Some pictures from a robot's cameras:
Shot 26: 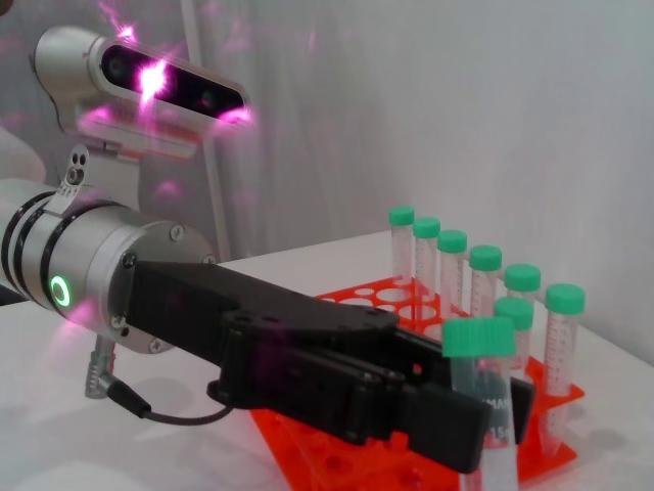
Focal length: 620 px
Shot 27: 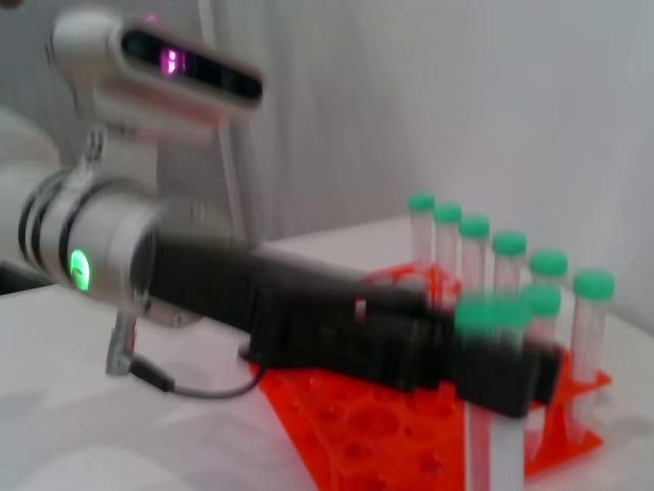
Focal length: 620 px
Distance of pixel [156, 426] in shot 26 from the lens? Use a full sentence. Pixel [156, 426] in shot 26 sits 44.8 centimetres from the camera.
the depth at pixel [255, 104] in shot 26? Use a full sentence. Pixel [255, 104] in shot 26 is at a depth of 116.5 centimetres.
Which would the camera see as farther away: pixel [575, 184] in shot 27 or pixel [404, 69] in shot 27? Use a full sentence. Of pixel [575, 184] in shot 27 and pixel [404, 69] in shot 27, the more remote from the camera is pixel [404, 69] in shot 27.
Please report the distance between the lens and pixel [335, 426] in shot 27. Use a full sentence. In camera coordinates, pixel [335, 426] in shot 27 has a depth of 33.5 centimetres.
